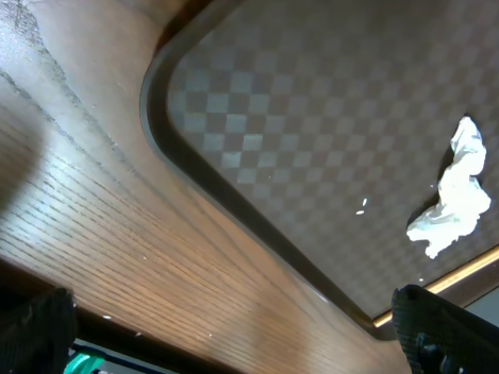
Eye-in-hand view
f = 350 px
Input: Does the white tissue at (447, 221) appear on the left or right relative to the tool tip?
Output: right
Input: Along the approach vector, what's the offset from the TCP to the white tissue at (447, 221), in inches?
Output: 6.9
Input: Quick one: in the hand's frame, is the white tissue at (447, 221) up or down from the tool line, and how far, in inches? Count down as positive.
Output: 3.3
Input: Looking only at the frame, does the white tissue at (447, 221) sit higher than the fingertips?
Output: yes
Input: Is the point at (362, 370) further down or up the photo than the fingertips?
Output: down
